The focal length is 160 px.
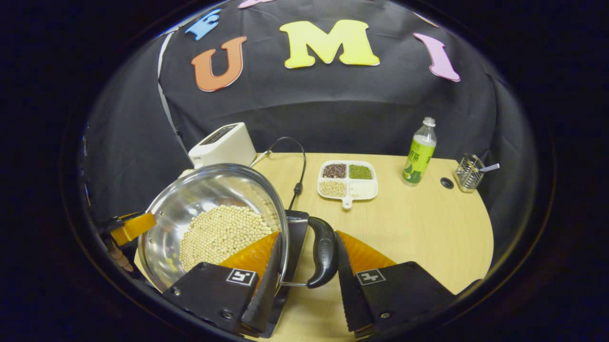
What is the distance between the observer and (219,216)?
0.219 metres

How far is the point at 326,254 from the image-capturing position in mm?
105

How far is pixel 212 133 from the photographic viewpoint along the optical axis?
1.400 feet

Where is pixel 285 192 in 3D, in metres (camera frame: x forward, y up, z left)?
(0.402, -0.053, 0.054)

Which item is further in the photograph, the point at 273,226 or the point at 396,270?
the point at 273,226

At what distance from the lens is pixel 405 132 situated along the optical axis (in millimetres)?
515

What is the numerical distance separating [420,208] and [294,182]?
0.352 metres

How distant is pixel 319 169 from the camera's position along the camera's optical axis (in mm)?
466

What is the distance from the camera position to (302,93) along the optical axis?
1.691 feet

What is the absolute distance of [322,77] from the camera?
1.509ft

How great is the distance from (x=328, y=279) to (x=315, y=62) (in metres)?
0.659

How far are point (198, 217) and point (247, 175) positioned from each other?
0.142m

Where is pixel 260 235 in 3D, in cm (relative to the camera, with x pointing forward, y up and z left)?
(18.4, -9.2, 6.0)

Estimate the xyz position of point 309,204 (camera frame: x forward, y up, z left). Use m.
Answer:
(0.366, -0.080, -0.010)

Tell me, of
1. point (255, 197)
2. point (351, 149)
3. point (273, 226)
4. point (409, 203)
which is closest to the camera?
point (273, 226)

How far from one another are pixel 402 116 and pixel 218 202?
0.671 metres

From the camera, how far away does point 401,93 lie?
41.7 cm

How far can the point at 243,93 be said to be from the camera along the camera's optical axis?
1.713 feet

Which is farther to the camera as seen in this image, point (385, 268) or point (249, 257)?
point (249, 257)

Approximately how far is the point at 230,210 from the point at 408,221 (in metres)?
0.366

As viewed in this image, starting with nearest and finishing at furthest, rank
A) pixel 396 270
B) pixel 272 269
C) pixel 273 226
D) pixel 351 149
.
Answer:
pixel 396 270 < pixel 272 269 < pixel 273 226 < pixel 351 149

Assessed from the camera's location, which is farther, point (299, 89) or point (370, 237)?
point (299, 89)

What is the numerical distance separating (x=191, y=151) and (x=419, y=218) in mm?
625
